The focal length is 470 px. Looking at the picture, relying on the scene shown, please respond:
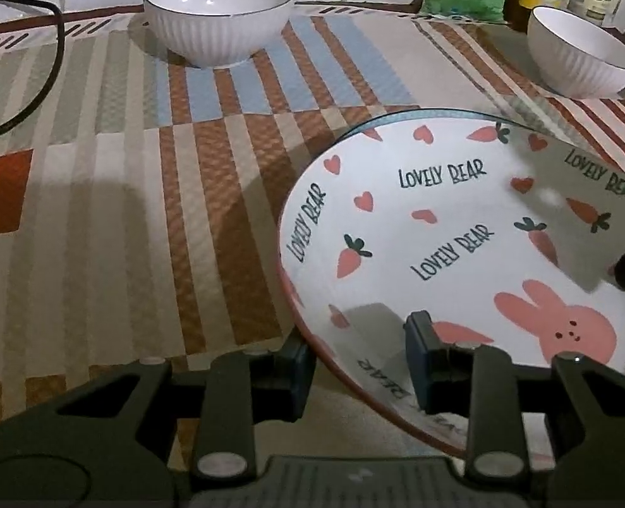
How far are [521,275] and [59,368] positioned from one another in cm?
21.6

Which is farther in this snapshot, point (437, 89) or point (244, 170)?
point (437, 89)

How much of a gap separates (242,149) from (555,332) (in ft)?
0.670

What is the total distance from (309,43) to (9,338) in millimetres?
323

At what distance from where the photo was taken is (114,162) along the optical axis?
0.266m

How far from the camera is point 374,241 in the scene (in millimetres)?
212

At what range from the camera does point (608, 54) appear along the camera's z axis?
38.1 cm

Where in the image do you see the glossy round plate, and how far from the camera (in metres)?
(478,258), 0.213 metres

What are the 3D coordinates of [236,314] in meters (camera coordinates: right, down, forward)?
(-0.035, 0.028, 0.213)

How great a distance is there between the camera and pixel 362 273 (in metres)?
0.198

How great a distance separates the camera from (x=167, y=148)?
0.278 meters

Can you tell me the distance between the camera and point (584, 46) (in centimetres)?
39.6

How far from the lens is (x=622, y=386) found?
7.4 centimetres

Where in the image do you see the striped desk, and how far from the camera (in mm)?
[99, 208], 242 mm

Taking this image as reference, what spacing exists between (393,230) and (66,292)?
0.162 metres

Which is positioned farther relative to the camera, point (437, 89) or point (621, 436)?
point (437, 89)

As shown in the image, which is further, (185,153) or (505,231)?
(185,153)

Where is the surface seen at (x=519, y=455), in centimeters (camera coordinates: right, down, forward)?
(3.0, 3.1, 6.1)

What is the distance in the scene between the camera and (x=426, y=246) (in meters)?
0.216
